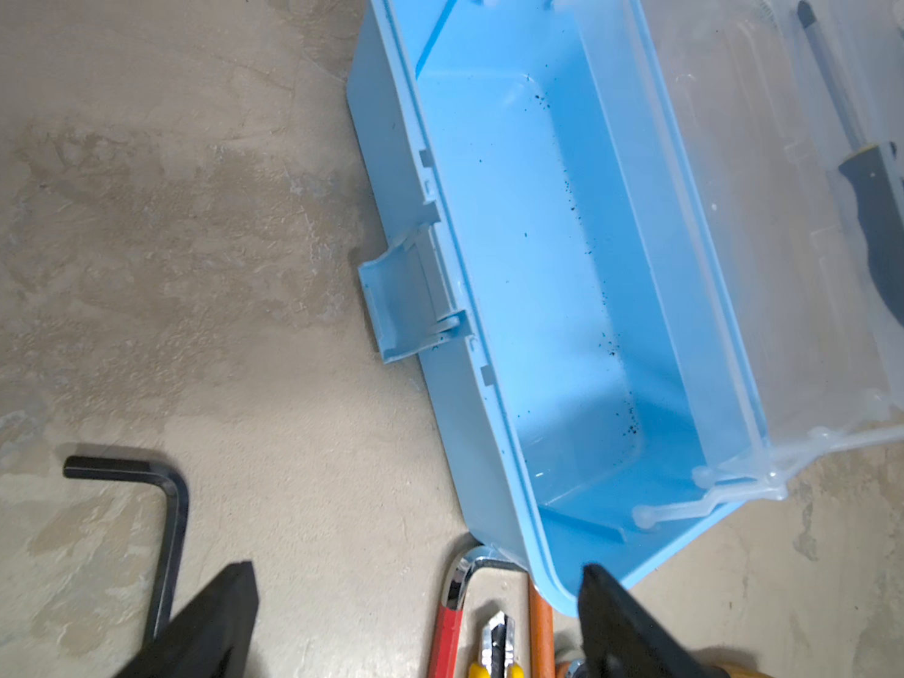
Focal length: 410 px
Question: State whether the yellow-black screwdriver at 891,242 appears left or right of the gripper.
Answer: Right

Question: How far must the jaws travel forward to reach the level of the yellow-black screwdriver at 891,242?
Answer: 12.0 centimeters

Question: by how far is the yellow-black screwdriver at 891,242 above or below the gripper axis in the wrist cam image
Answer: Up: 4.7 centimeters

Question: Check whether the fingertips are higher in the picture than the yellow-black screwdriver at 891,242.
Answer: No

